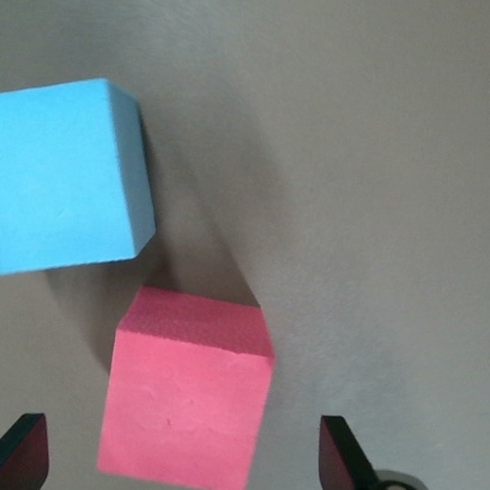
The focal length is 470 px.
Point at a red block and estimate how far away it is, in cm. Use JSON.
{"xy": [193, 357], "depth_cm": 17.0}
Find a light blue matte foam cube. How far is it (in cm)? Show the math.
Location: (44, 162)
Opposite edges: (30, 89), (55, 266)
Apparent size = sqrt((55 - 30)^2 + (266 - 89)^2) = 179 px
Real size: about 5.9 cm
Depth = focal length * real size / apparent size = 470 * 5.9 / 179 = 15.5 cm
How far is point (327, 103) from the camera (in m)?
0.20
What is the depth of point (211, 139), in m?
0.21
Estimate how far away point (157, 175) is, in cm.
21.3
